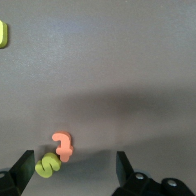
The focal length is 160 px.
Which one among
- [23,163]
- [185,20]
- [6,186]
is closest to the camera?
[6,186]

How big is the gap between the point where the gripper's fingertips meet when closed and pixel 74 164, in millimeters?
12

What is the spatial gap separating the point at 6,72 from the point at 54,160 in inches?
3.96

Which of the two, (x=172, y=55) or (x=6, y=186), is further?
(x=172, y=55)

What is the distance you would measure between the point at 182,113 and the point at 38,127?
146 millimetres

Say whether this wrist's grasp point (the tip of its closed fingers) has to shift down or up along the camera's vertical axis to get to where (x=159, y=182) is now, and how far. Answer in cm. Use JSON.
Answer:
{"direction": "down", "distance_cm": 2.9}

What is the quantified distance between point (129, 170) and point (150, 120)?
0.198ft

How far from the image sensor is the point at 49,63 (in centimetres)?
15.2

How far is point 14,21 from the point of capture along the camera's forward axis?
0.147 m

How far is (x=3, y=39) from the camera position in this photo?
0.463 feet

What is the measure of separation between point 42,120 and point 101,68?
7.9cm

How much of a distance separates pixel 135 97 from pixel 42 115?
0.094 meters

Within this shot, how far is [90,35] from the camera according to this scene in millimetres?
150

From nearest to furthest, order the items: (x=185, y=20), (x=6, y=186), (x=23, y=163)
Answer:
1. (x=6, y=186)
2. (x=23, y=163)
3. (x=185, y=20)

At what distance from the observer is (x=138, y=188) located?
0.319 feet

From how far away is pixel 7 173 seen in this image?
107mm

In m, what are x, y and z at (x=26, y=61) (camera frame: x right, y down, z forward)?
(-0.071, -0.036, 0.152)

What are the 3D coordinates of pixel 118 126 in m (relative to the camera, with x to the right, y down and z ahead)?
(0.021, 0.029, 0.162)

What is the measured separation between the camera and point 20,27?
0.147m

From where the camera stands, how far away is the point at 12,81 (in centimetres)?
15.4

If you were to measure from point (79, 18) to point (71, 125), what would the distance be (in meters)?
0.104

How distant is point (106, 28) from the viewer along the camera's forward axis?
149mm

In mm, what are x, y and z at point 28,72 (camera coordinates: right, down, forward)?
(-69, -26, 153)

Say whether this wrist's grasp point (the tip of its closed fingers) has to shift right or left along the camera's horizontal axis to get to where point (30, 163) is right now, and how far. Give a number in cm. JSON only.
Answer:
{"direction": "left", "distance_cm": 3.9}

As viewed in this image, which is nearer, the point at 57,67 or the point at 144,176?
the point at 144,176

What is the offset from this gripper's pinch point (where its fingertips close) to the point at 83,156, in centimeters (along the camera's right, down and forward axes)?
(0.7, 0.1, 0.3)
